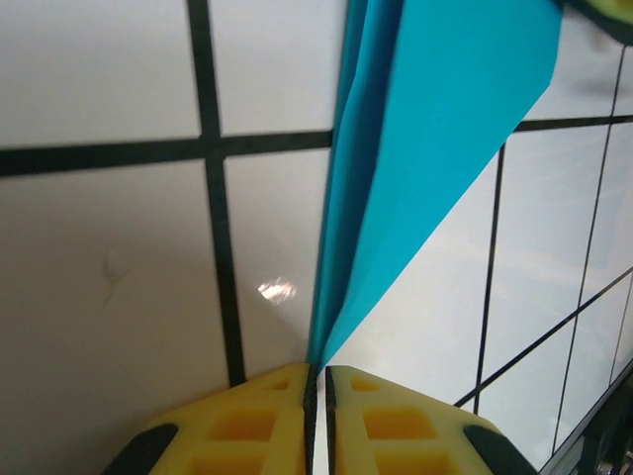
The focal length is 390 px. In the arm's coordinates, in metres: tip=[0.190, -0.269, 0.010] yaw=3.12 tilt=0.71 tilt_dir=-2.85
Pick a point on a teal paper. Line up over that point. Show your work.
Teal paper: pixel (471, 68)
Spot straight below the gripper: (316, 379)
Error right in the picture: about 0.054 m
Error up in the picture: about 0.075 m
Picture right, in the arm's axes = (cos(yaw), sin(yaw)) = (cos(3.12), sin(3.12)) = (-1.000, 0.022)
Picture up, in the arm's axes = (-sin(yaw), cos(yaw)) = (-0.022, -1.000)
Move = error right * picture right + error up * picture up = 0.054 * (-1.000, 0.022) + 0.075 * (-0.022, -1.000) = (-0.056, -0.074) m
New position = tip + move = (0.190, -0.269) + (-0.056, -0.074) = (0.134, -0.343) m
Distance to move = sqrt((-0.056)^2 + (-0.074)^2) = 0.093 m
Lined up before moving (within 0.02 m)? 0.093 >= 0.02, so no
